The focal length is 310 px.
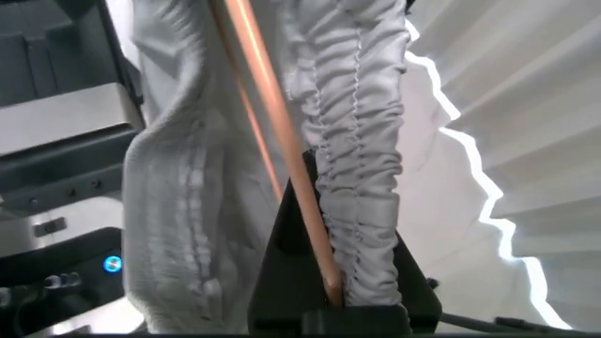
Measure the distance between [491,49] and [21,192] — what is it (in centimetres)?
142.9

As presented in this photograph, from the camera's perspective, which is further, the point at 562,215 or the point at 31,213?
the point at 562,215

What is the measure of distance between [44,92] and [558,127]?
1.346 metres

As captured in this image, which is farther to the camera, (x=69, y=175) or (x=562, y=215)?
(x=562, y=215)

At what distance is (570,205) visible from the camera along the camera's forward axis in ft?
3.344

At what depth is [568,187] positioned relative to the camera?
3.335ft

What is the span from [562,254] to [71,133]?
4.856ft

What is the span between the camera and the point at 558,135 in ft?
3.342

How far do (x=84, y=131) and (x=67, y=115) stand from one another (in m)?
0.027

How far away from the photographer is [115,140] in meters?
0.318

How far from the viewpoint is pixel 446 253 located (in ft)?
3.889

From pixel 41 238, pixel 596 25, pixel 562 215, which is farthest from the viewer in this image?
pixel 562 215

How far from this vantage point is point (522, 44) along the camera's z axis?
1059 millimetres

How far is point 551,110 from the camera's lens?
1026mm

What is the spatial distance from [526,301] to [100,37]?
1573 mm

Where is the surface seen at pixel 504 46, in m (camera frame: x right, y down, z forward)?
(0.770, -0.457, 1.113)

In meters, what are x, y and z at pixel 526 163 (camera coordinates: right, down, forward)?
(0.869, -0.021, 1.139)

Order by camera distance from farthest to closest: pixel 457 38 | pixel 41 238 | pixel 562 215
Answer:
pixel 457 38, pixel 562 215, pixel 41 238

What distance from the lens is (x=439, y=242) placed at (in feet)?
3.912

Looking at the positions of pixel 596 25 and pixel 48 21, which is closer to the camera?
pixel 48 21

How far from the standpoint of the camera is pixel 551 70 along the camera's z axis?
3.251 feet

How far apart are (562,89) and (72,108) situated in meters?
1.304

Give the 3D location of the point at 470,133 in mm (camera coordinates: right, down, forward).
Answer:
(760, -157, 1328)
